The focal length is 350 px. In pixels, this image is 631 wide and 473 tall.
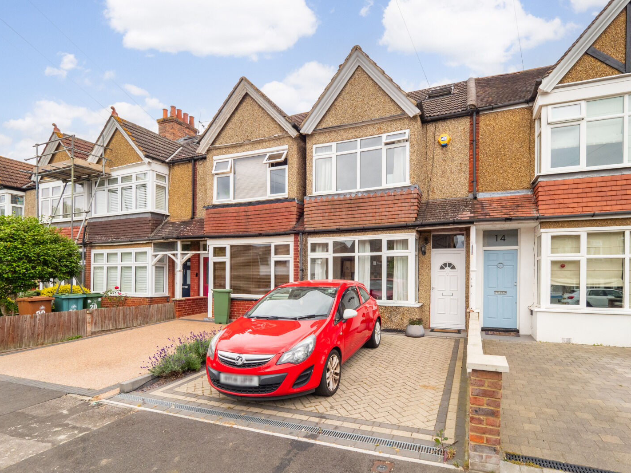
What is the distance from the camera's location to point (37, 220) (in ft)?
35.7

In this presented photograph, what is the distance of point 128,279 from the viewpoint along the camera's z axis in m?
13.6

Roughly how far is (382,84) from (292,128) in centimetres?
286

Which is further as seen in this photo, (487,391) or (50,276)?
(50,276)

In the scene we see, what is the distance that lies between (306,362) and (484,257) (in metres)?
6.60

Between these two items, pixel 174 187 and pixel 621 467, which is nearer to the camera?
pixel 621 467

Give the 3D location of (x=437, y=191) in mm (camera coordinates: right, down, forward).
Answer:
(3285, -1223, 9571)

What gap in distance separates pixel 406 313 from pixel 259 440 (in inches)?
238

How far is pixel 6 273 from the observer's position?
30.2 feet

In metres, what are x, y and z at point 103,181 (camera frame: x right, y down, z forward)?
(-8.78, -2.30, 14.33)

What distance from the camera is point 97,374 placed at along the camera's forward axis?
239 inches

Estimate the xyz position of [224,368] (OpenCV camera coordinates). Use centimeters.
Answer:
(-117, 169, 449)

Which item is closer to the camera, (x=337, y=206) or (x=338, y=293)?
(x=338, y=293)

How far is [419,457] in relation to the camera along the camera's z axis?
346 cm

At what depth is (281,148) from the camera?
10.8 meters

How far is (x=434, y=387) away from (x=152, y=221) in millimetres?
11601

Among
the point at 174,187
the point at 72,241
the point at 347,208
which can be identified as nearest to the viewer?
the point at 347,208

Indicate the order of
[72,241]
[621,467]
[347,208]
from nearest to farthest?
[621,467], [347,208], [72,241]

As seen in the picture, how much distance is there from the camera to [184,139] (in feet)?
55.8

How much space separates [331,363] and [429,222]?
509 centimetres

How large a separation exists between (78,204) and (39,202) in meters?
2.90

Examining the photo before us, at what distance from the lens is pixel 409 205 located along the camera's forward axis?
902 centimetres

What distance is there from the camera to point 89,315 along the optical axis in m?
9.15
